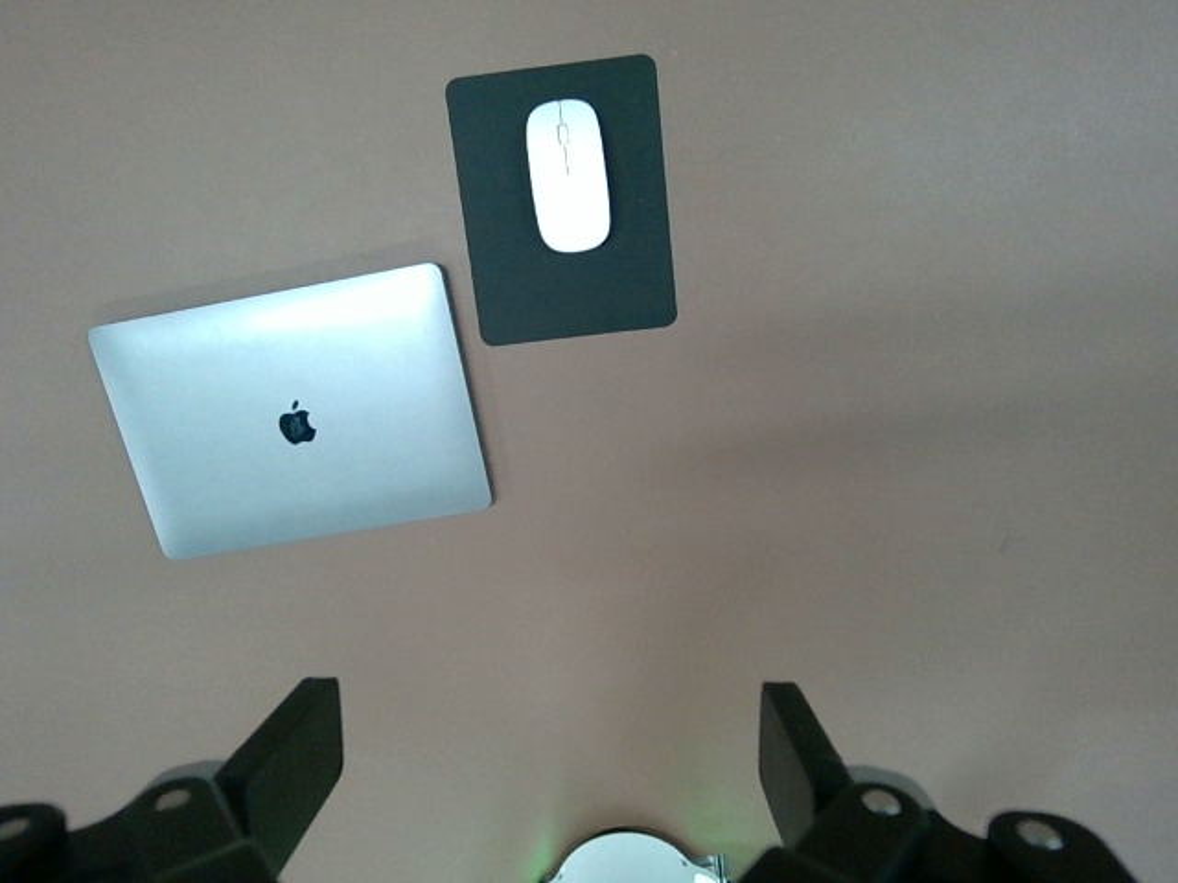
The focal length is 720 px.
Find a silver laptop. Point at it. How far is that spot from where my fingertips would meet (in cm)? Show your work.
Where the fingertips would meet: at (550, 719), depth ≈ 16.4 cm
Silver laptop: at (304, 412), depth ≈ 60.7 cm
Ahead = object depth − fingertip depth = 60.7 − 16.4 = 44.3 cm
Right of the fingertips ≈ -23.7 cm
Down from the fingertips ≈ -9.3 cm
Distance = √(ahead² + right² + down²) = √(44.3² + (-23.7)² + (-9.3)²) = 51.1 cm
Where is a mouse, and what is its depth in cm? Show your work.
Pixel: (565, 155)
Edge pixels: (558, 100), (578, 251)
Span in the image = √((578 − 558)² + (251 − 100)²) = 152 px
Real span ≈ 11.4 cm
Distance from the camera = focal length × real span / span in the image = 720 × 11.4 / 152 = 54.0 cm
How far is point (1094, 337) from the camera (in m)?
0.60
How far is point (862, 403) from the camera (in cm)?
61.1
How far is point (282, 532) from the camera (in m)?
0.64
